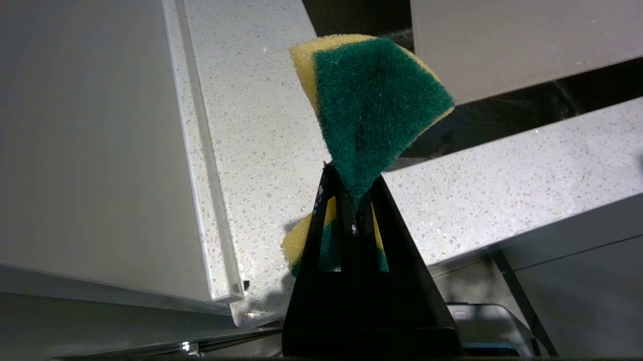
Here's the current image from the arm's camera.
* **the surface at (215, 103) depth estimate:** 377 millimetres
* **depth to the surface at (526, 138):** 345 millimetres
* **distance from camera to the surface at (171, 33):** 361 millimetres
